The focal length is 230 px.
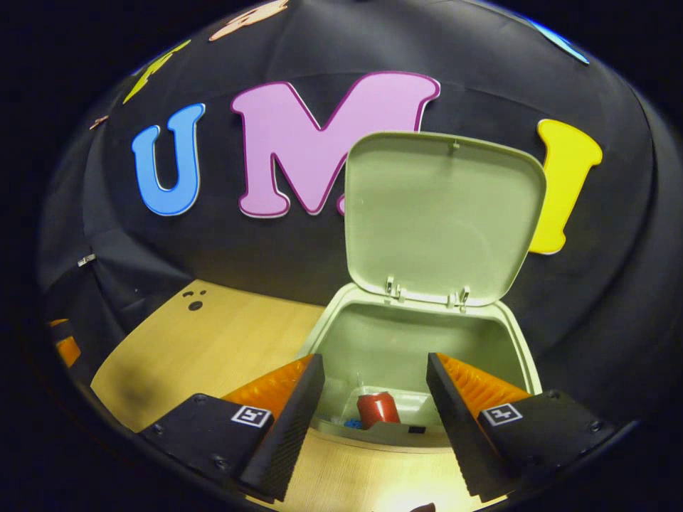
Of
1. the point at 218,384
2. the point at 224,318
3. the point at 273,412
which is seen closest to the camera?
the point at 273,412

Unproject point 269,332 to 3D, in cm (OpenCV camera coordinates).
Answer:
(-19.5, 22.4, 55.0)

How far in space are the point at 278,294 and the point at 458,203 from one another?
0.57 metres

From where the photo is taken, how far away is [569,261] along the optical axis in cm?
30.3

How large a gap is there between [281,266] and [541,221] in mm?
564

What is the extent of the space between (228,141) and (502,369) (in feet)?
1.86

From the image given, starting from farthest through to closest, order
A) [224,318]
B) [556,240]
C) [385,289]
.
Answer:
[224,318]
[556,240]
[385,289]

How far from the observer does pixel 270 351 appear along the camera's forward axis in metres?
0.48

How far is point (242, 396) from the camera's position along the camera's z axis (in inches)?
3.29

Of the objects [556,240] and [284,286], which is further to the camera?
[284,286]

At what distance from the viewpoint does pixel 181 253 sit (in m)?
0.62

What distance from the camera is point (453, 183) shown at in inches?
6.90

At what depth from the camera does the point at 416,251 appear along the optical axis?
0.745 ft

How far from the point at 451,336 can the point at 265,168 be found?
435mm

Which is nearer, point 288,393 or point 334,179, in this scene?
point 288,393

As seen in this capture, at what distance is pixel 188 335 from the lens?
0.51 metres

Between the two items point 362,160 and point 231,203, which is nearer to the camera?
point 362,160

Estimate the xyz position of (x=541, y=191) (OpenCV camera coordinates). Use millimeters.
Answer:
(177, -70, 138)

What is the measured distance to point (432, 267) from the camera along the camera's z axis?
23.0 centimetres

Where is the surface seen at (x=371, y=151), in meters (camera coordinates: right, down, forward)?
(0.024, -0.108, 0.184)

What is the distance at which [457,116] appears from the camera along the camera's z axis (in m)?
0.24

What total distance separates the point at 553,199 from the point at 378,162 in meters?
0.33

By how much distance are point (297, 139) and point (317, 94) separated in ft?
0.31
